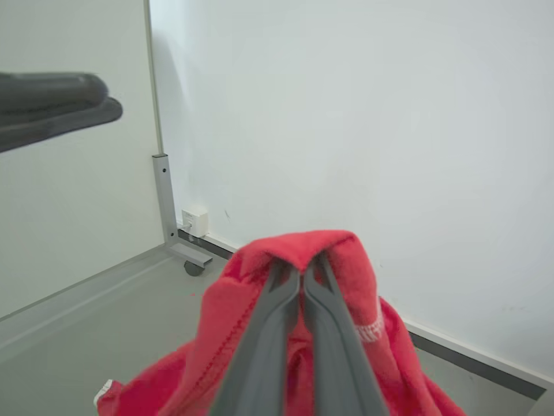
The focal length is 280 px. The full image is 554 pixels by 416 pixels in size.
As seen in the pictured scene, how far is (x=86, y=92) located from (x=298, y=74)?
628 mm

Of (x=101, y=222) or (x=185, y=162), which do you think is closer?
(x=101, y=222)

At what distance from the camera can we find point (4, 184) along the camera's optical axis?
61.2cm

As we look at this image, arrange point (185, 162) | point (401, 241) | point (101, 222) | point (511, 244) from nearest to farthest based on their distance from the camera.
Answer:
1. point (511, 244)
2. point (401, 241)
3. point (101, 222)
4. point (185, 162)

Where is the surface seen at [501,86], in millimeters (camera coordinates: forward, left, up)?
(455, -385, 212)

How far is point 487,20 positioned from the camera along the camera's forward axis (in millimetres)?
445

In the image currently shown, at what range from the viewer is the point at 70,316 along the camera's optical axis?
0.78 metres

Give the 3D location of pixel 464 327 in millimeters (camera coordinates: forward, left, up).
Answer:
(592, -438, -279)

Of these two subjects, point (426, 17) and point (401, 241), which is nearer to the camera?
point (426, 17)

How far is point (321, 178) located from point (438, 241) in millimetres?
315

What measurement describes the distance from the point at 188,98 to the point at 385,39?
0.61 m

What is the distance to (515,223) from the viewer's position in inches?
19.15

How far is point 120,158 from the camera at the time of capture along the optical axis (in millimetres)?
806

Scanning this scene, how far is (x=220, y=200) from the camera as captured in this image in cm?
98.3

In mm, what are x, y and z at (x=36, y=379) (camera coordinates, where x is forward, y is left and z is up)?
(604, 527, -373)

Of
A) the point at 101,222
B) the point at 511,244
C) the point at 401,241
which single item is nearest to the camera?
the point at 511,244

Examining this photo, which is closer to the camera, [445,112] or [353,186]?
[445,112]

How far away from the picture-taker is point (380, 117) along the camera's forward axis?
59.7 cm

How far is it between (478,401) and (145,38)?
1.20 metres

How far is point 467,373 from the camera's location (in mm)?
592

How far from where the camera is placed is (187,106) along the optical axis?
948 mm

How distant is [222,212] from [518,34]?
86.7 cm

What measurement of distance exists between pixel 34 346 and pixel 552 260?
115.3cm
